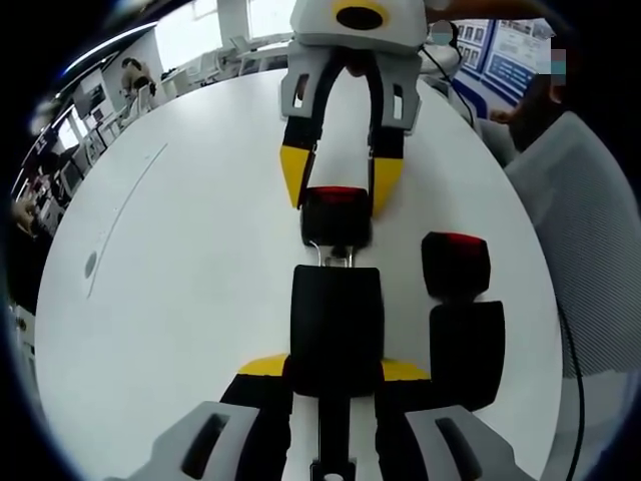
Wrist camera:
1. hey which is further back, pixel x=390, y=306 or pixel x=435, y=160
pixel x=435, y=160
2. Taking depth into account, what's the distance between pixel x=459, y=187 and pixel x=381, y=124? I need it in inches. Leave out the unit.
5.3
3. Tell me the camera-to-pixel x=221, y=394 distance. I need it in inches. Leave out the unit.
4.5
